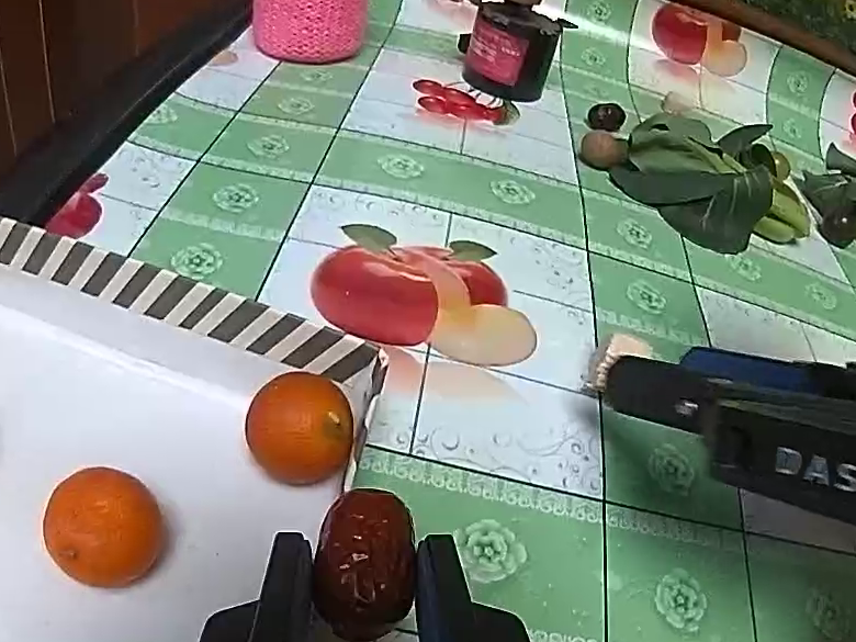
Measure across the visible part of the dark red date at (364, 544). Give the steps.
Actual size: about 2.8 cm
Edges: (364, 490), (364, 641)
Apparent size = 641 - 490 = 151 px
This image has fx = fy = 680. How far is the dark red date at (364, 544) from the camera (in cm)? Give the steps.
Distance from the camera = focal length * actual size / apparent size = 680 * 2.8 / 151 = 12.6 cm
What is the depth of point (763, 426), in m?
0.13
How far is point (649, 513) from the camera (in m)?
0.22
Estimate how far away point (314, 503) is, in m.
0.20
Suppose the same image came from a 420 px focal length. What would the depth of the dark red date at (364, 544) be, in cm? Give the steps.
Distance from the camera = focal length * actual size / apparent size = 420 * 2.8 / 151 = 7.8 cm
